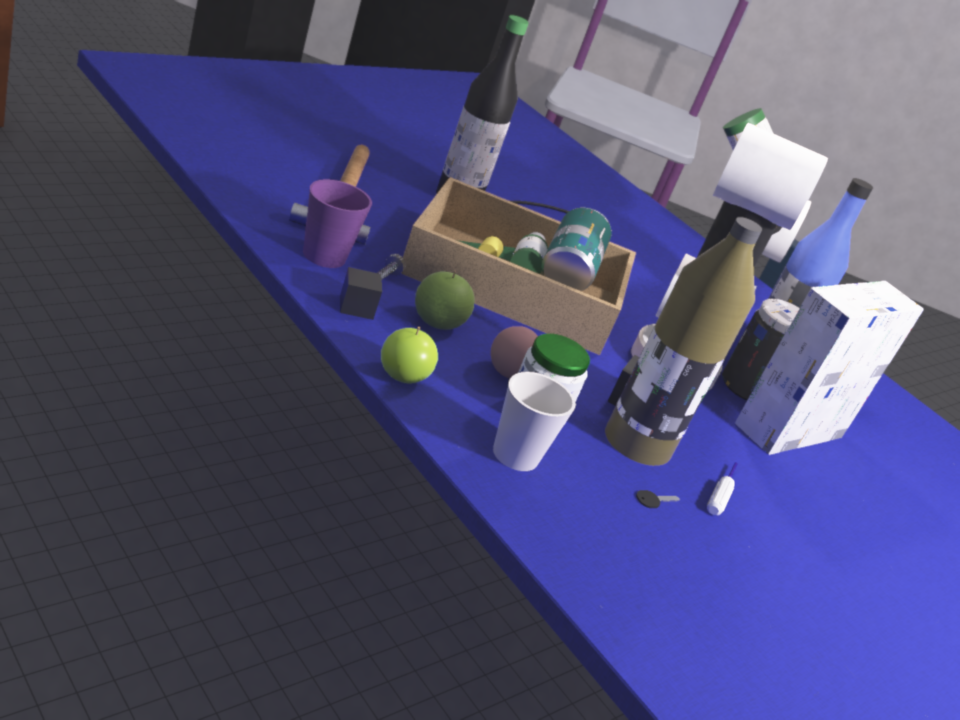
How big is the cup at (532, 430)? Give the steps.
Actual span ~ 10.9 cm
Endpoints: (523, 470), (546, 376)
Span in pixels = sqrt((546 - 523)**2 + (470 - 376)**2) = 97 px
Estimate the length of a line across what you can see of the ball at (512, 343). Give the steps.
Actual span ~ 6.0 cm
Endpoints: (498, 370), (521, 327)
Span in pixels = sqrt((521 - 498)**2 + (370 - 327)**2) = 49 px
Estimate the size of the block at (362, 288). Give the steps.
Actual span ~ 5.8 cm
Endpoints: (356, 316), (366, 271)
Span in pixels = sqrt((366 - 356)**2 + (316 - 271)**2) = 46 px
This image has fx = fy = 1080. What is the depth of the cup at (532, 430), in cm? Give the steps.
Depth = focal length * actual span / span in pixels = 1080 * 10.9 / 97 = 121.4 cm
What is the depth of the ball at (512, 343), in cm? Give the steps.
Depth = focal length * actual span / span in pixels = 1080 * 6.0 / 49 = 132.2 cm
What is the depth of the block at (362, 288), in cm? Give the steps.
Depth = focal length * actual span / span in pixels = 1080 * 5.8 / 46 = 136.2 cm
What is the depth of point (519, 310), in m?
1.468
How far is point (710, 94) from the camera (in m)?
3.719
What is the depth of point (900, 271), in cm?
386.0
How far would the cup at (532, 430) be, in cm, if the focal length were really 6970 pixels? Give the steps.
Depth = focal length * actual span / span in pixels = 6970 * 10.9 / 97 = 783.2 cm
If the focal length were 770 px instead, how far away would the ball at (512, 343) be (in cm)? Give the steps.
Depth = focal length * actual span / span in pixels = 770 * 6.0 / 49 = 94.3 cm
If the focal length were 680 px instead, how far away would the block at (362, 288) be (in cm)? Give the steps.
Depth = focal length * actual span / span in pixels = 680 * 5.8 / 46 = 85.7 cm
